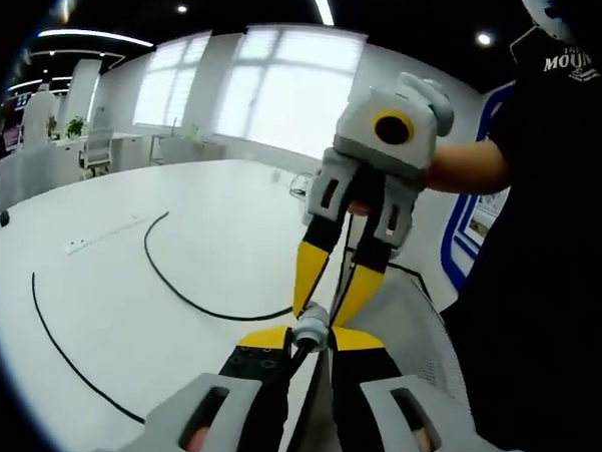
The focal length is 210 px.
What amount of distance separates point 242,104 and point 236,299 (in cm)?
293.4

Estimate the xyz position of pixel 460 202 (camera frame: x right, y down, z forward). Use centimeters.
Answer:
(167.9, -26.2, 177.7)

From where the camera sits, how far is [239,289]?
0.412 meters

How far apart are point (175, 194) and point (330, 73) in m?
2.402

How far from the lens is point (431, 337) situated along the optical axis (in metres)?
0.209

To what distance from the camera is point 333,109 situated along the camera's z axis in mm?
2277

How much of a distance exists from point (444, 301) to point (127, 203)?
8.300 ft

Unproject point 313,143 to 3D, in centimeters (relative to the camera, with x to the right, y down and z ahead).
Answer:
(14.1, -101.0, 247.1)

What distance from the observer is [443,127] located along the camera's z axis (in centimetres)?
12.4

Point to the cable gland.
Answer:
(308, 330)

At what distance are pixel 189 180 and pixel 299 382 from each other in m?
1.049

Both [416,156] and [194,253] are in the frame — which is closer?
[416,156]

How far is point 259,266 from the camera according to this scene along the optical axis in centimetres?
51.2

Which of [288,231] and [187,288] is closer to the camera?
[187,288]

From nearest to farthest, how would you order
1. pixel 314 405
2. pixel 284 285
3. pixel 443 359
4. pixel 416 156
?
pixel 416 156
pixel 443 359
pixel 314 405
pixel 284 285

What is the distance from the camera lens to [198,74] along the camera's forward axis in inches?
100.97

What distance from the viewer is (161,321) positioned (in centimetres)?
26.8

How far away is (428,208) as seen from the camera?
7.101 feet
